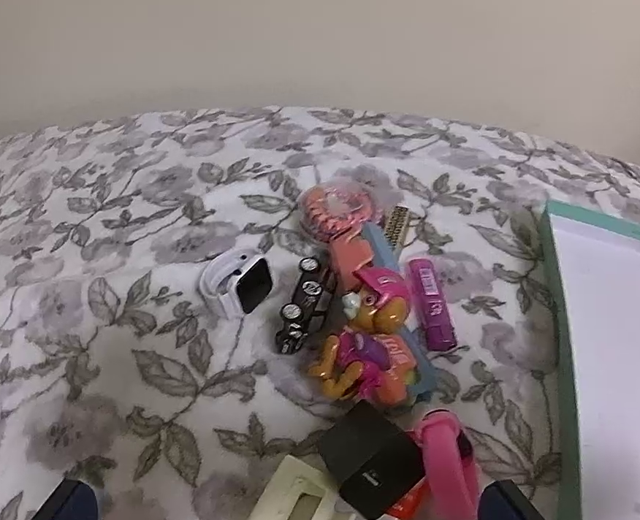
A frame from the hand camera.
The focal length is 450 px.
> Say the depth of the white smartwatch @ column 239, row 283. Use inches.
~11.9 inches.
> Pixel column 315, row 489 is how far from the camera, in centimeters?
~19.6 centimeters.
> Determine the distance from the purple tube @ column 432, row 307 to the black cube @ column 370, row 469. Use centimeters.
~14.5 centimeters.
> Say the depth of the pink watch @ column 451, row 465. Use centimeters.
~17.9 centimeters.
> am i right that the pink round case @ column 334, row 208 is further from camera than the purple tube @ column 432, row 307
Yes.
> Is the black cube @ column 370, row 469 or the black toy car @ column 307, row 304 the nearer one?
The black cube.
